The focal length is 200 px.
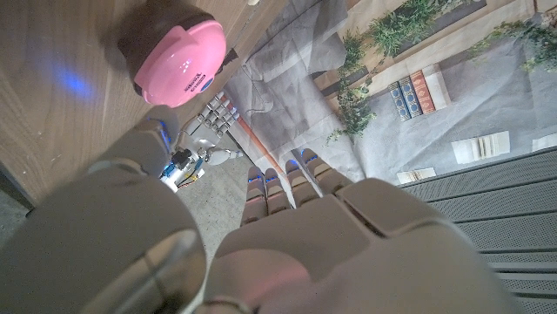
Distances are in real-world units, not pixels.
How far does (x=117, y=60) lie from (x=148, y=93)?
3.00 inches

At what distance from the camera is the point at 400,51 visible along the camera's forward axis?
0.597 meters

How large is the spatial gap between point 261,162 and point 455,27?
3.013 ft

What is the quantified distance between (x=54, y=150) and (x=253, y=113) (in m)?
0.773

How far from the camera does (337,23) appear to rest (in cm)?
61.3

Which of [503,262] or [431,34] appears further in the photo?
[503,262]

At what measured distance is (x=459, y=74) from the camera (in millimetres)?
569

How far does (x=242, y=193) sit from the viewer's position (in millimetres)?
1096

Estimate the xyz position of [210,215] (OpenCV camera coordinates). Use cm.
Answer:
(-30.9, 24.1, 94.3)

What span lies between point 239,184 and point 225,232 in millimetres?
248

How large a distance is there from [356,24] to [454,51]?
0.914ft

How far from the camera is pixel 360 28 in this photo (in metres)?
0.595

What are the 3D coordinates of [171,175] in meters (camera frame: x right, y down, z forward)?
(-0.222, 0.028, 0.419)

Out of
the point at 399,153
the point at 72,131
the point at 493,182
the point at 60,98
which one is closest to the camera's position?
the point at 60,98

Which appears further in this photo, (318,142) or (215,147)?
(318,142)

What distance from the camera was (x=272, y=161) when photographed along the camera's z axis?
3.698 feet

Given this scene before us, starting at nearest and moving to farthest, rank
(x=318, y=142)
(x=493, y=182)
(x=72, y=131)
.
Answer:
(x=72, y=131)
(x=318, y=142)
(x=493, y=182)

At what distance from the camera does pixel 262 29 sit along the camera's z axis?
0.653 meters

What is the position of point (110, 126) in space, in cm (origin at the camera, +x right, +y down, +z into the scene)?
(-28.2, -5.5, 33.6)

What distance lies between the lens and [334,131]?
0.888 m

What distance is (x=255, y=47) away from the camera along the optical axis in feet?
2.558

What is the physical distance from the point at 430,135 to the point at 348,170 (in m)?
0.353

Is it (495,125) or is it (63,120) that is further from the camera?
(495,125)
